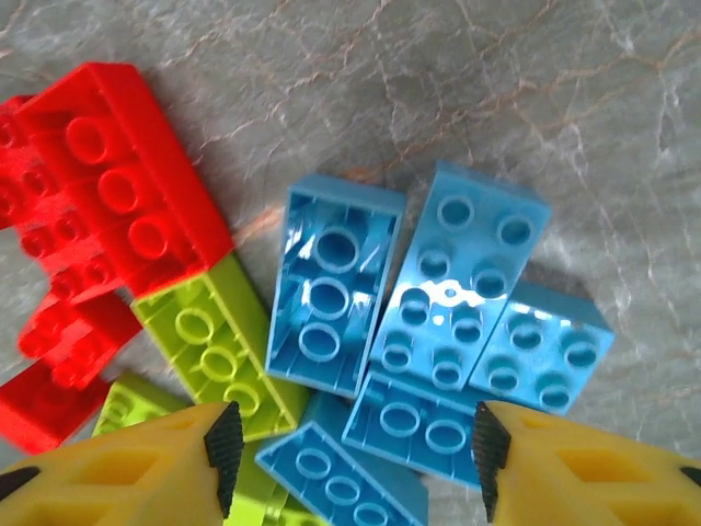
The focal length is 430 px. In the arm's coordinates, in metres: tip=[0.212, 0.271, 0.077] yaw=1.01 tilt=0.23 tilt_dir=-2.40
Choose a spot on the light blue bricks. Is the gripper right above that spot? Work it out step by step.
Light blue bricks: pixel (449, 285)
Going straight down, the gripper lands at: (385, 327)
Offset right in the image: about 0.018 m
Offset up in the image: about 0.016 m
Image right, in the arm's axes = (cos(yaw), sin(yaw)) = (cos(1.01), sin(1.01)) = (0.532, 0.847)
Image up, in the arm's axes = (-sin(yaw), cos(yaw)) = (-0.847, 0.532)
Move = offset right * image right + offset up * image up = 0.018 * (0.532, 0.847) + 0.016 * (-0.847, 0.532) = (-0.004, 0.024) m
Target = tip + move = (0.212, 0.271) + (-0.004, 0.024) = (0.208, 0.295) m
Length of the move = sqrt((-0.004)^2 + 0.024^2) = 0.024 m
Lined up (within 0.02 m)? 0.024 >= 0.02, so no
